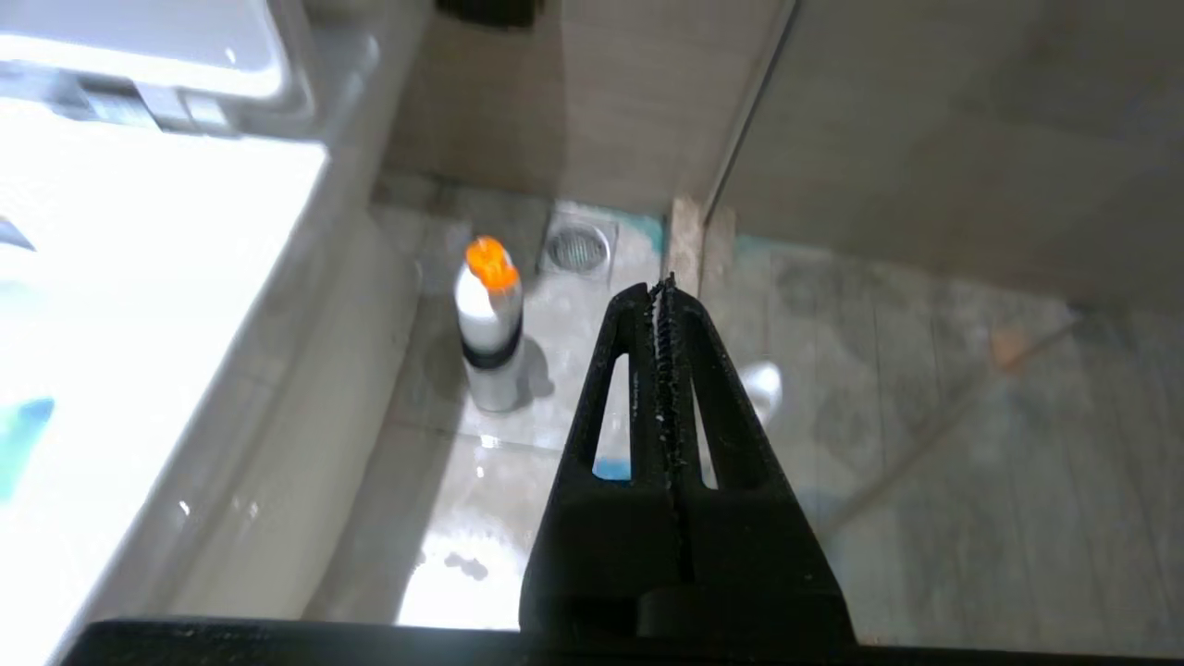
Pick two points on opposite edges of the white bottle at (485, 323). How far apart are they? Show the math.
Real span ≈ 5.5 cm
Edges: (460, 323), (521, 323)
Span in pixels = 521 - 460 = 61 px
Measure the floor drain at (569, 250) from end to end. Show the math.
Real span ≈ 8.4 cm
Edges: (546, 250), (607, 250)
Span in pixels = 607 - 546 = 61 px
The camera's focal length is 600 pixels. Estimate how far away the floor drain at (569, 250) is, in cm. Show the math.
Depth = focal length × real span / span in pixels = 600 × 8.4 / 61 = 82.6 cm
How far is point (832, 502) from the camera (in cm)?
68.6
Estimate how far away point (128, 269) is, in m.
0.301
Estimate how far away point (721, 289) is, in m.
0.755
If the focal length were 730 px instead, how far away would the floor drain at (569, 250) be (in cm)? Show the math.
Depth = focal length × real span / span in pixels = 730 × 8.4 / 61 = 100.5 cm
